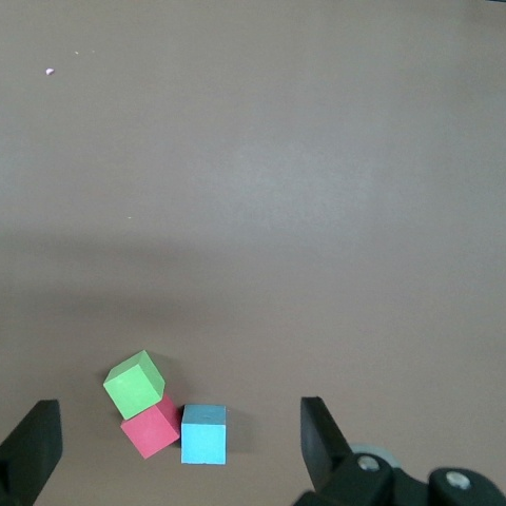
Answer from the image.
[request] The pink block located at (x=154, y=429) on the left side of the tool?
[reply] Yes.
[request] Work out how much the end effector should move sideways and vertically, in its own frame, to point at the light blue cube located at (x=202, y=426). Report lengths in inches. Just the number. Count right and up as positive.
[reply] 0.2, -8.8
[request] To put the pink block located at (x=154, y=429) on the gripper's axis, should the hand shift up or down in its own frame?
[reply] down
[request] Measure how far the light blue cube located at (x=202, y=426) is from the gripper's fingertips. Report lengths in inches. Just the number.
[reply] 17.2
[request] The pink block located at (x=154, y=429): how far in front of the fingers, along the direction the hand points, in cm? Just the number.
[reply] 37.4
